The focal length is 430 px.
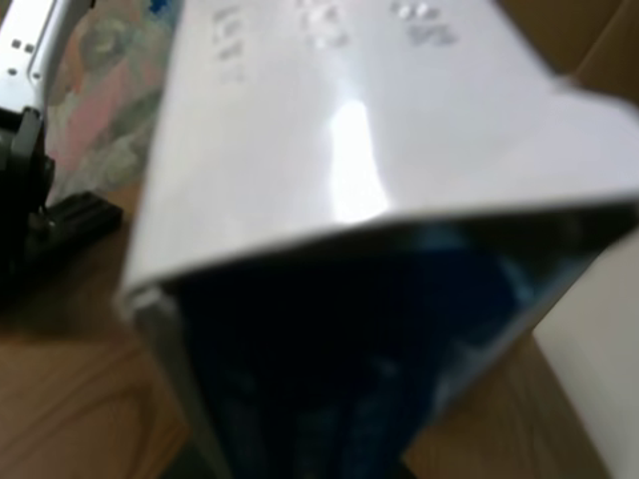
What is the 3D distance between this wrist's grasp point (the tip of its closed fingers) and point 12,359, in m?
0.36

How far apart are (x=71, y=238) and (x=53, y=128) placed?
2.086 ft

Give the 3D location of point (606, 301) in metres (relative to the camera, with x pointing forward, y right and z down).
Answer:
(0.793, 0.489, 0.106)

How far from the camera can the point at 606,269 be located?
0.83 m

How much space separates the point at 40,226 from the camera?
18.06 inches

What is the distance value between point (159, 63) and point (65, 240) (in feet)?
1.82

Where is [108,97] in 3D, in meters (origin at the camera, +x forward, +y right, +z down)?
(0.913, -0.470, -0.316)

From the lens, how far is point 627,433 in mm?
629

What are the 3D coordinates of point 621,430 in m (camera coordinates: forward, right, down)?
(0.639, 0.412, 0.263)

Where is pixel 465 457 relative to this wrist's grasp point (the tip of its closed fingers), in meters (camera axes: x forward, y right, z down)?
(0.402, 0.170, 0.207)

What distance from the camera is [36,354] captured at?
354mm

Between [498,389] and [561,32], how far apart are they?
550mm

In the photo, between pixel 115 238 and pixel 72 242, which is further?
pixel 115 238

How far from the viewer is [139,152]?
943mm

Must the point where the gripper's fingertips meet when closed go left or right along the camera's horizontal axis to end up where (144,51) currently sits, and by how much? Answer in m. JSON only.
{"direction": "left", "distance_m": 0.358}

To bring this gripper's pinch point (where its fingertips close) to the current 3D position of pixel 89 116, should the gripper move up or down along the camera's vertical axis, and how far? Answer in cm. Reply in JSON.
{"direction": "up", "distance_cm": 31.6}

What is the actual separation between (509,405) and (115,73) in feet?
3.15

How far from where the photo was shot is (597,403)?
0.70 m

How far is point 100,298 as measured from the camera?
447mm

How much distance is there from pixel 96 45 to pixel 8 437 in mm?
853

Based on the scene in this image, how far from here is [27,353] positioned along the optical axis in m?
0.35

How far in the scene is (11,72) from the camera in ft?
1.14

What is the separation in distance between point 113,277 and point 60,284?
6.1 centimetres

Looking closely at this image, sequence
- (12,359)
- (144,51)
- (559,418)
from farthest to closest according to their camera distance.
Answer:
(144,51), (559,418), (12,359)

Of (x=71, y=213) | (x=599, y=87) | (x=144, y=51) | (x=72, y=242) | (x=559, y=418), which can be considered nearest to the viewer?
(x=72, y=242)

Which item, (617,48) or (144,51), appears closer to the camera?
(617,48)

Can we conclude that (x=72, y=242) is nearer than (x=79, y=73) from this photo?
Yes
